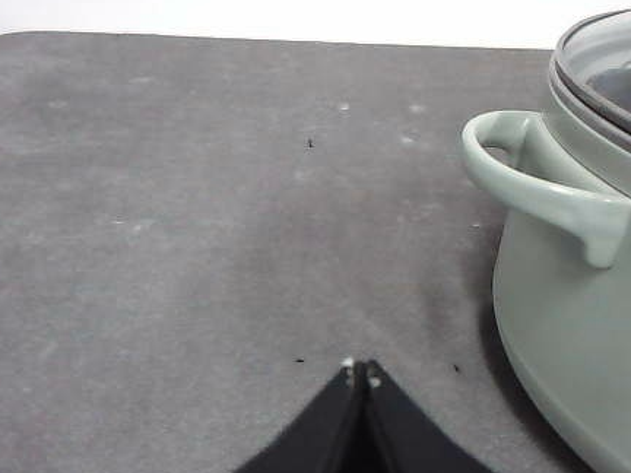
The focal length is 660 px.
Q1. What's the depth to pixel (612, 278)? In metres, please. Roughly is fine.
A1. 0.21 metres.

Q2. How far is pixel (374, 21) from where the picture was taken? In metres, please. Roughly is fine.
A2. 0.74 metres.

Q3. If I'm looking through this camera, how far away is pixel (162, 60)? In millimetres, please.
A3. 681 millimetres.

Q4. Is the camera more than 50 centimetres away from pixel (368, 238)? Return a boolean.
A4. False

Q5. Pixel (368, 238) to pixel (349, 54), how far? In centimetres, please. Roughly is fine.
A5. 37 centimetres.

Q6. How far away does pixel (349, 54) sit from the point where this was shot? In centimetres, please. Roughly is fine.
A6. 71 centimetres.

